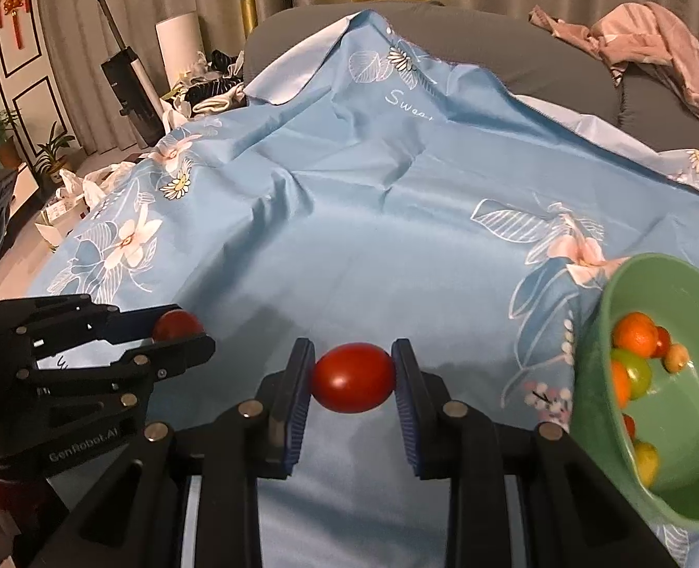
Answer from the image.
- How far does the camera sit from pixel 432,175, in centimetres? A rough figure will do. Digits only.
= 33
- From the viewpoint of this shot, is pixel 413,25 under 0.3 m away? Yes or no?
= no
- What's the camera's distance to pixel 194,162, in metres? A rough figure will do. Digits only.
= 0.36
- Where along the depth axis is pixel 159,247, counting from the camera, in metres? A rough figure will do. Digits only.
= 0.30
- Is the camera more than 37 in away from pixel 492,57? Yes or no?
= no
